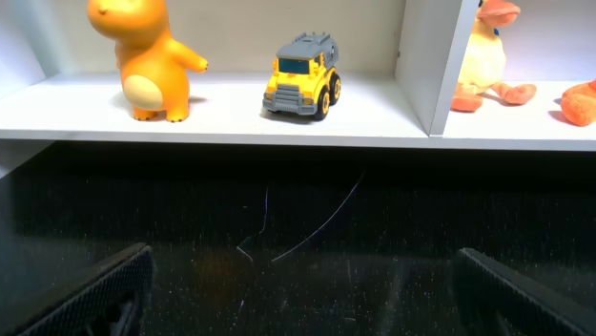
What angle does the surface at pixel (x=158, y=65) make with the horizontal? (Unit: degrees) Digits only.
78
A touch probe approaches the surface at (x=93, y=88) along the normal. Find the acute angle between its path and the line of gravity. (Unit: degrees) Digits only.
0
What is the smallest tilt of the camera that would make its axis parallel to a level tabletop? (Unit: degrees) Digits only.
35
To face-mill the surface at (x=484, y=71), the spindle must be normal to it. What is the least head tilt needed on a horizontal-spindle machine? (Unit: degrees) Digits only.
12
